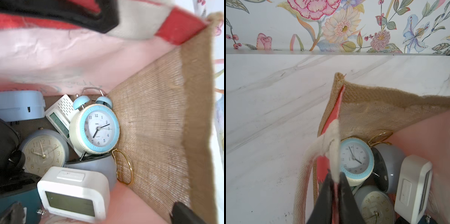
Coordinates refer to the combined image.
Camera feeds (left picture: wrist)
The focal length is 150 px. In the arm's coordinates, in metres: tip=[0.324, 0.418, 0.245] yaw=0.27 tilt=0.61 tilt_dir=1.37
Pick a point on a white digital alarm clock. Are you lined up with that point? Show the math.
White digital alarm clock: pixel (75, 195)
Where the gripper would land, going straight down: (76, 178)
Error right in the image ≈ -0.002 m
Error up in the image ≈ -0.015 m
Image right, in the arm's axes = (cos(yaw), sin(yaw)) = (cos(0.27), sin(0.27)) = (0.964, 0.267)
Image up, in the arm's axes = (-sin(yaw), cos(yaw)) = (-0.267, 0.964)
Move = error right * image right + error up * image up = -0.002 * (0.964, 0.267) + (-0.015) * (-0.267, 0.964) = (0.002, -0.015) m
New position = tip + move = (0.324, 0.418) + (0.002, -0.015) = (0.326, 0.403) m
Length of the move = sqrt(0.002^2 + (-0.015)^2) = 0.015 m
Lined up (within 0.02 m)? 0.015 < 0.02, so yes
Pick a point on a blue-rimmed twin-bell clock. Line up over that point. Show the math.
Blue-rimmed twin-bell clock: pixel (95, 128)
Where the gripper would land, going straight down: (76, 178)
Error right in the image ≈ 0.045 m
Error up in the image ≈ 0.057 m
Image right, in the arm's axes = (cos(yaw), sin(yaw)) = (cos(0.27), sin(0.27)) = (0.964, 0.267)
Image up, in the arm's axes = (-sin(yaw), cos(yaw)) = (-0.267, 0.964)
Move = error right * image right + error up * image up = 0.045 * (0.964, 0.267) + 0.057 * (-0.267, 0.964) = (0.028, 0.067) m
New position = tip + move = (0.324, 0.418) + (0.028, 0.067) = (0.352, 0.485) m
Length of the move = sqrt(0.028^2 + 0.067^2) = 0.073 m
Lined up already (within 0.02 m)? 0.073 >= 0.02, so no
